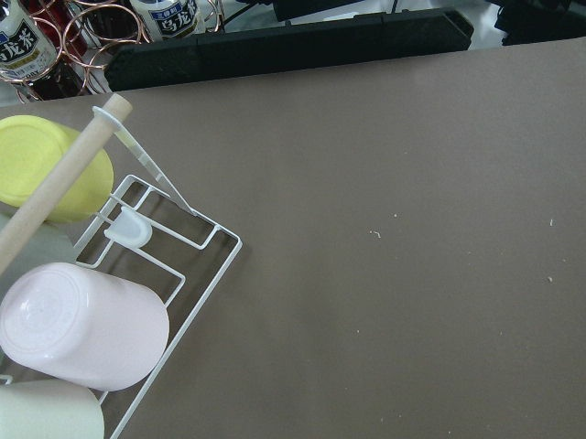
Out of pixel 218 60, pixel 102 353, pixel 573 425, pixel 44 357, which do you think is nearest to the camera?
pixel 44 357

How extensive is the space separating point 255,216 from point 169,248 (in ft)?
0.28

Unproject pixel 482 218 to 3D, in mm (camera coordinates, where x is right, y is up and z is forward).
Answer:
(180, 4, 406)

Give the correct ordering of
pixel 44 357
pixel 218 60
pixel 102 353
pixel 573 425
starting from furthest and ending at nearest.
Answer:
pixel 218 60, pixel 573 425, pixel 102 353, pixel 44 357

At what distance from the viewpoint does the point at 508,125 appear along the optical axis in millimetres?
436

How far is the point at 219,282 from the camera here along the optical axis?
1.288 feet

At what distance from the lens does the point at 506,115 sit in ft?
1.44

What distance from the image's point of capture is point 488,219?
15.97 inches

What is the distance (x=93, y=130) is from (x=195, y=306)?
0.616 ft

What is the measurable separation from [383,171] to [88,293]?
0.29 meters

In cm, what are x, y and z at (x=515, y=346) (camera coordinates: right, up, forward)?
(19.3, -10.8, 36.9)

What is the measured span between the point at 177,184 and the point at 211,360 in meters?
0.17

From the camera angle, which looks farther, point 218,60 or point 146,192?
point 218,60

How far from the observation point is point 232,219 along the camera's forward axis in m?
0.41

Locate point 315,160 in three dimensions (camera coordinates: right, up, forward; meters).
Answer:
(0.022, 0.062, 0.429)

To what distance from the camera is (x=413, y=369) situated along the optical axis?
365 millimetres

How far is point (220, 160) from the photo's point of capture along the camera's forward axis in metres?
0.43

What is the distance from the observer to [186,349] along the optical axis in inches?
14.75

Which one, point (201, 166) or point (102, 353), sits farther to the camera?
point (201, 166)

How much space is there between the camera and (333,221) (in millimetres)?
409

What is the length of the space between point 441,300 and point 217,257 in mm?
209

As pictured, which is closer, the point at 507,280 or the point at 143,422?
the point at 143,422

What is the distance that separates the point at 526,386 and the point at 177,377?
0.30m
